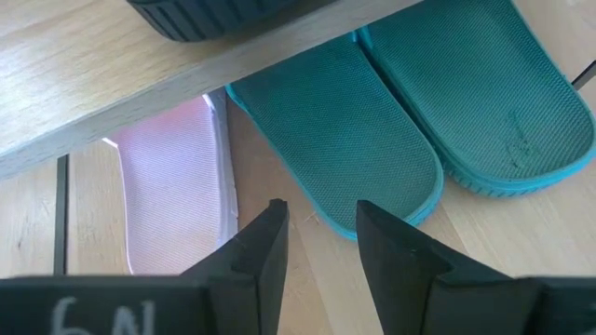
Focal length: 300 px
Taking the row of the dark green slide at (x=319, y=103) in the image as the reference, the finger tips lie below it.
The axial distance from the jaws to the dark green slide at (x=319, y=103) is 120 millimetres.
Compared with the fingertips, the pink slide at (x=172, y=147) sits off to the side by 112 millimetres left.
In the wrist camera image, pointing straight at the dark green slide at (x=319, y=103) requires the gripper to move up.
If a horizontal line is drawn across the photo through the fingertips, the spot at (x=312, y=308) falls below it.
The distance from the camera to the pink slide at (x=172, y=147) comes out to 240 millimetres.
